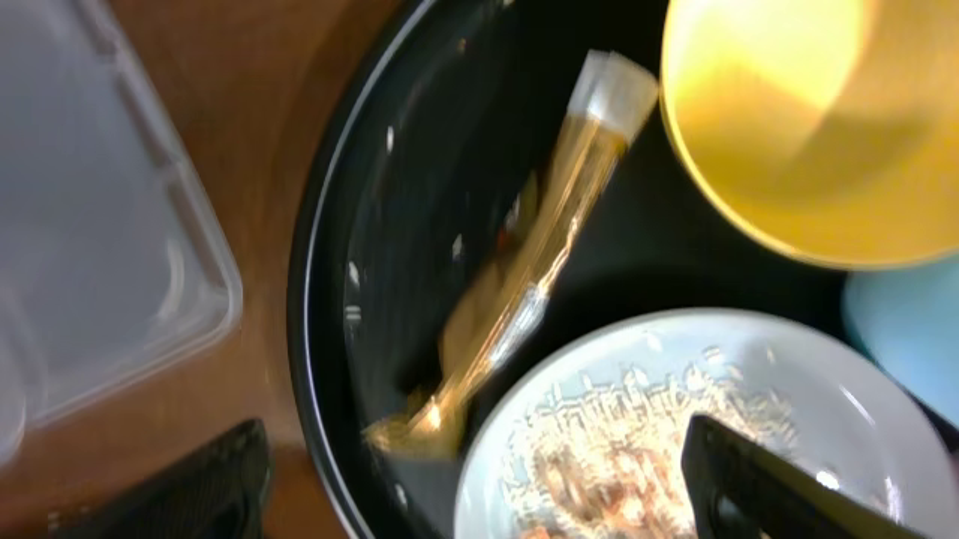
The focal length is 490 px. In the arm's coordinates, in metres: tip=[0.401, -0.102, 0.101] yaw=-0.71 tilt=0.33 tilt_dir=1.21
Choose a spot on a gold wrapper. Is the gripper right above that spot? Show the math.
Gold wrapper: pixel (523, 285)
Going straight down, the gripper lands at: (503, 338)
Offset right in the picture ≈ 0.006 m
Offset up in the picture ≈ 0.019 m
Picture right, in the arm's axes = (cos(yaw), sin(yaw)) = (cos(-0.71), sin(-0.71)) = (0.758, -0.652)
Picture up, in the arm's axes = (-sin(yaw), cos(yaw)) = (0.652, 0.758)
Move = offset right * picture right + offset up * picture up = 0.006 * (0.758, -0.652) + 0.019 * (0.652, 0.758) = (0.017, 0.010) m
Goal = tip + move = (0.401, -0.102) + (0.017, 0.010) = (0.418, -0.092) m
Length of the move = sqrt(0.017^2 + 0.010^2) = 0.01972 m
Lined up (within 0.02 m)? 0.01972 < 0.02, so yes
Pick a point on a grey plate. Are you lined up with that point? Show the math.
Grey plate: pixel (658, 404)
Going straight down, the gripper lands at: (503, 338)
Offset right in the picture ≈ 0.060 m
Offset up in the picture ≈ -0.033 m
Picture right, in the arm's axes = (cos(yaw), sin(yaw)) = (cos(-0.71), sin(-0.71)) = (0.758, -0.652)
Picture up, in the arm's axes = (-sin(yaw), cos(yaw)) = (0.652, 0.758)
Move = offset right * picture right + offset up * picture up = 0.060 * (0.758, -0.652) + (-0.033) * (0.652, 0.758) = (0.024, -0.064) m
Goal = tip + move = (0.401, -0.102) + (0.024, -0.064) = (0.425, -0.166) m
Length of the move = sqrt(0.024^2 + (-0.064)^2) = 0.068 m
Lined up (within 0.02 m)? 0.068 >= 0.02, so no
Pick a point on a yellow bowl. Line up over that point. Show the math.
Yellow bowl: pixel (811, 122)
Going straight down, the gripper lands at: (503, 338)
Offset right in the picture ≈ 0.107 m
Offset up in the picture ≈ 0.077 m
Picture right, in the arm's axes = (cos(yaw), sin(yaw)) = (cos(-0.71), sin(-0.71)) = (0.758, -0.652)
Picture up, in the arm's axes = (-sin(yaw), cos(yaw)) = (0.652, 0.758)
Move = offset right * picture right + offset up * picture up = 0.107 * (0.758, -0.652) + 0.077 * (0.652, 0.758) = (0.131, -0.011) m
Goal = tip + move = (0.401, -0.102) + (0.131, -0.011) = (0.532, -0.113) m
Length of the move = sqrt(0.131^2 + (-0.011)^2) = 0.131 m
Lined up already (within 0.02 m)? 0.131 >= 0.02, so no
